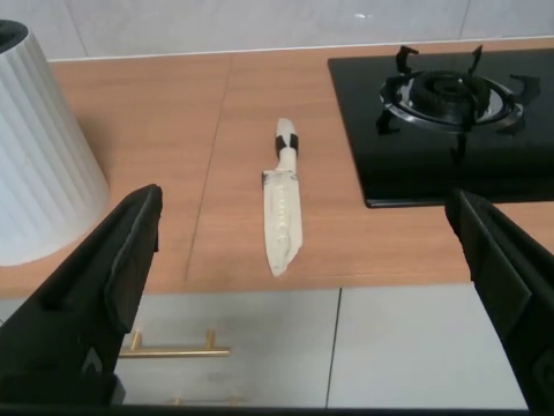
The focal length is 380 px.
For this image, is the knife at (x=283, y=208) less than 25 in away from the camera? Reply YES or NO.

YES

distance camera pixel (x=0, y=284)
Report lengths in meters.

about 0.373 m

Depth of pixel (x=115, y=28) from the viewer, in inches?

about 30.7 in

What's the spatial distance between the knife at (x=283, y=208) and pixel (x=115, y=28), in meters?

about 0.626 m

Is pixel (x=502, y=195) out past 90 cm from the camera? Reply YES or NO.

NO

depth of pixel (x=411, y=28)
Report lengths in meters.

about 0.798 m

